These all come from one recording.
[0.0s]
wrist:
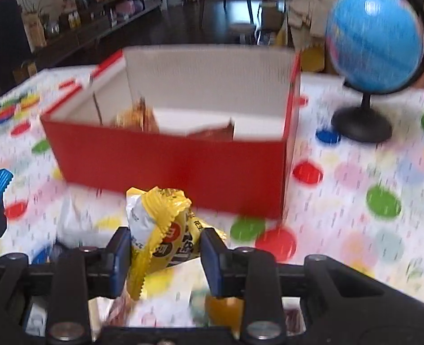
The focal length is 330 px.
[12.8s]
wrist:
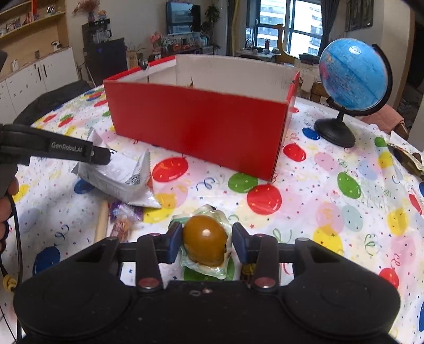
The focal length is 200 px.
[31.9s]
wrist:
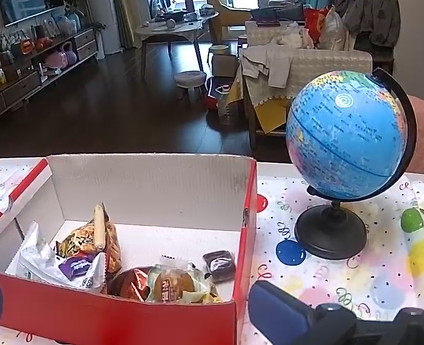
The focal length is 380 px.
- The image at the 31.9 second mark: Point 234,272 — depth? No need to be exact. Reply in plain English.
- The camera depth at point 234,272 is 0.42 m.
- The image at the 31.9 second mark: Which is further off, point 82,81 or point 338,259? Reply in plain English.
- From the camera's viewpoint, the farther of point 82,81 and point 338,259 is point 82,81.
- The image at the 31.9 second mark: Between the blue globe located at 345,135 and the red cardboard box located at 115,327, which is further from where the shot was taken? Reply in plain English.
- Of the red cardboard box located at 115,327 and the blue globe located at 345,135, the camera is farther from the blue globe.
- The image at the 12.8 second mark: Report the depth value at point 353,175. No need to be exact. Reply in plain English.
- In camera coordinates, point 353,175 has a depth of 0.25 m.
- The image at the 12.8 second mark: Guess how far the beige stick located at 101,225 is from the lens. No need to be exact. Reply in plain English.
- The beige stick located at 101,225 sits 0.19 m from the camera.
